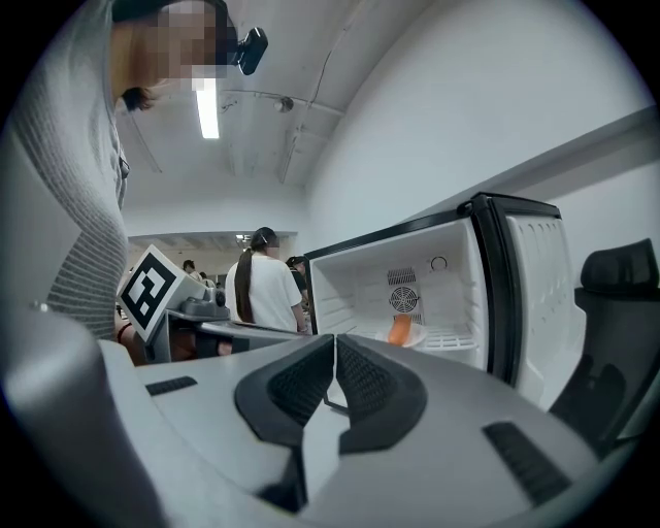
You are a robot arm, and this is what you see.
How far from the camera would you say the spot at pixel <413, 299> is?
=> 452 mm
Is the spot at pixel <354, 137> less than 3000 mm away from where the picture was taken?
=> Yes
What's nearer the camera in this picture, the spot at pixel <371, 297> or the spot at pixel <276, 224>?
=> The spot at pixel <371, 297>
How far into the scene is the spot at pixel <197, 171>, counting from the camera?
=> 2071 mm
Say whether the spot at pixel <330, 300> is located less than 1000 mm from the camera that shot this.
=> Yes
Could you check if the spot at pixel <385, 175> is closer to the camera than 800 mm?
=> No
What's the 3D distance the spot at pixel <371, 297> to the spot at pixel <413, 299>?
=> 143 mm
